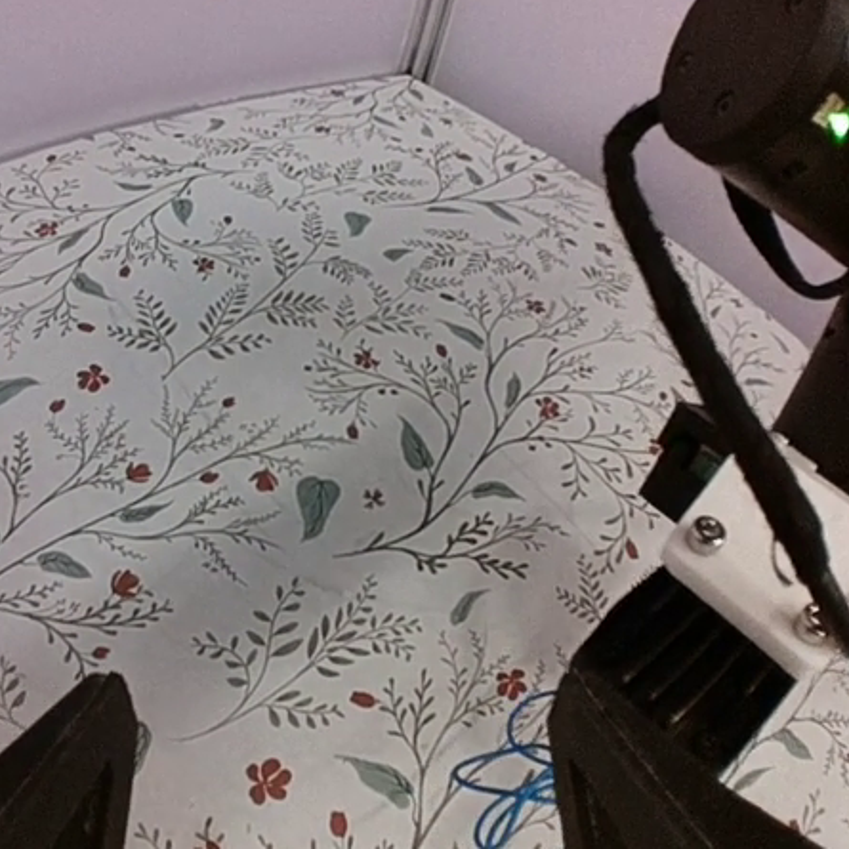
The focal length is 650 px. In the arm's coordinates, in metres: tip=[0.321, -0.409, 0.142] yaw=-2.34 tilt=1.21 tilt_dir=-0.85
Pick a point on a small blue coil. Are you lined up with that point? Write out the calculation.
Small blue coil: pixel (496, 825)
Spot straight below the gripper: (256, 801)
Offset right in the picture: about 0.088 m
Offset up in the picture: about -0.009 m
Picture right, in the arm's axes = (cos(yaw), sin(yaw)) = (cos(-2.34), sin(-2.34)) = (-0.696, -0.718)
Picture up, in the arm's axes = (-sin(yaw), cos(yaw)) = (0.718, -0.696)
Move = offset right * picture right + offset up * picture up = 0.088 * (-0.696, -0.718) + (-0.009) * (0.718, -0.696) = (-0.068, -0.057) m
Goal = tip + move = (0.321, -0.409) + (-0.068, -0.057) = (0.253, -0.466) m
Length of the move = sqrt((-0.068)^2 + (-0.057)^2) = 0.089 m
Lined up (within 0.02 m)? 0.089 >= 0.02, so no
